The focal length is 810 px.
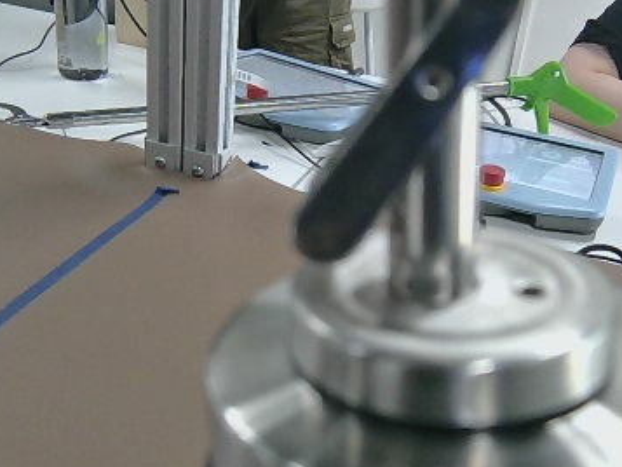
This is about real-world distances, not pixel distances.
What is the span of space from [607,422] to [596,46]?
114.8 centimetres

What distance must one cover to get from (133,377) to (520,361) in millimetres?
313

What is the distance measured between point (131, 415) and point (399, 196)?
0.927 feet

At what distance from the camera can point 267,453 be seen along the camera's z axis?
0.509 feet

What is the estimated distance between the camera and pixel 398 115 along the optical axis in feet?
0.493

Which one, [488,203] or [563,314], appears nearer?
[563,314]

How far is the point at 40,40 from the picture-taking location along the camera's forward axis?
4.284ft

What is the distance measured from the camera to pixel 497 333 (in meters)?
0.155

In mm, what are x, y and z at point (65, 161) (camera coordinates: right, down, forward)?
(-197, -58, 660)

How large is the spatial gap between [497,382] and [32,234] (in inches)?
18.11

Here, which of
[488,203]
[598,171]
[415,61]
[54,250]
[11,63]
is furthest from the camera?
[11,63]

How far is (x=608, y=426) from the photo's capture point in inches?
6.15

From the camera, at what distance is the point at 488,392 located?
0.489 feet

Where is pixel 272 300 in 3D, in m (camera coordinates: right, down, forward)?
(-0.009, 0.016, 0.188)

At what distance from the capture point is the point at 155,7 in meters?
0.591

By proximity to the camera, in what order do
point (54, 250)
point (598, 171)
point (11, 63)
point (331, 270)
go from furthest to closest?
point (11, 63), point (598, 171), point (54, 250), point (331, 270)

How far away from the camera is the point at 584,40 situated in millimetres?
1214

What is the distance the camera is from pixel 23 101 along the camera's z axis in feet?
3.481

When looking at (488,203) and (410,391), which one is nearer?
(410,391)

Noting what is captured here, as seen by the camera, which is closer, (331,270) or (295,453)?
(295,453)

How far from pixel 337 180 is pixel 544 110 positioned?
0.944 m

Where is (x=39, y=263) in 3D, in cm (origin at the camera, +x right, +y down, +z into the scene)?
(-17.2, 1.9, 52.0)
